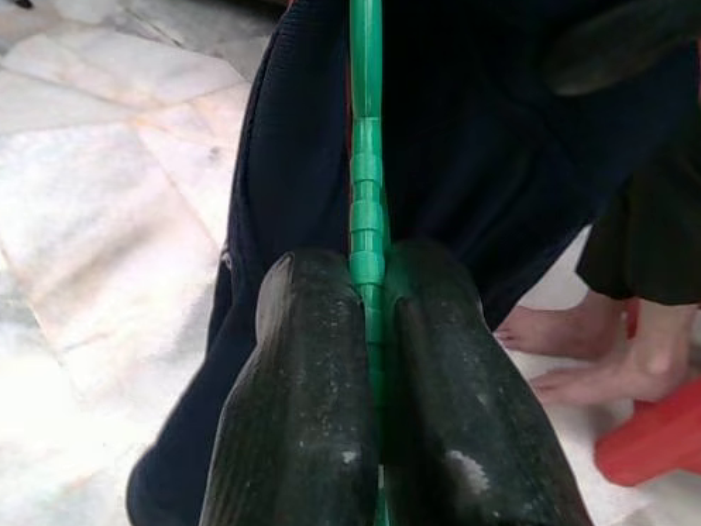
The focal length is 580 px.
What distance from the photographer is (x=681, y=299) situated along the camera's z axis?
31.12 inches

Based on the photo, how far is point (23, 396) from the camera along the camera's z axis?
0.783 meters

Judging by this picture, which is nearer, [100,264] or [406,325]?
[406,325]

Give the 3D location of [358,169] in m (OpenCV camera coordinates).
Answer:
(0.001, -0.016, 0.099)

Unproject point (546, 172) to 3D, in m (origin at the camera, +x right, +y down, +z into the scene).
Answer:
(0.058, -0.027, 0.169)

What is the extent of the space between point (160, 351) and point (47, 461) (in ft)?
0.687

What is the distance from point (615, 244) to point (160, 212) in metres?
0.765

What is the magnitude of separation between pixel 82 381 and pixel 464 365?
0.867m

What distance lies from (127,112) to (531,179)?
1.137 m

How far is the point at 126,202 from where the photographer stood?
1.010m

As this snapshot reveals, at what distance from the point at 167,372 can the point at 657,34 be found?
831 mm

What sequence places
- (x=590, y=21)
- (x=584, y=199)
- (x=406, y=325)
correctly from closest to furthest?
(x=406, y=325) < (x=590, y=21) < (x=584, y=199)

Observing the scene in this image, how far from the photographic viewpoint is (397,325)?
72 millimetres

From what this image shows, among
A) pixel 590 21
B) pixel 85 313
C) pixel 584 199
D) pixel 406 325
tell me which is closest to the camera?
pixel 406 325

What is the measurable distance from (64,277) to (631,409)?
1009 millimetres

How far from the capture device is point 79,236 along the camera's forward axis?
947mm

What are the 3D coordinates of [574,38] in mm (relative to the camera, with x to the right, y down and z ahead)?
(55, -55, 139)

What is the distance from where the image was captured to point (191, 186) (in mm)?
1067

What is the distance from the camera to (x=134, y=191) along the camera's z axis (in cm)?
102.9

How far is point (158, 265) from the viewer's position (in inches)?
37.51

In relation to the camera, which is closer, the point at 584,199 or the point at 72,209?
the point at 584,199

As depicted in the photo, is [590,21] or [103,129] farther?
[103,129]

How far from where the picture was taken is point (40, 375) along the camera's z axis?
0.803m
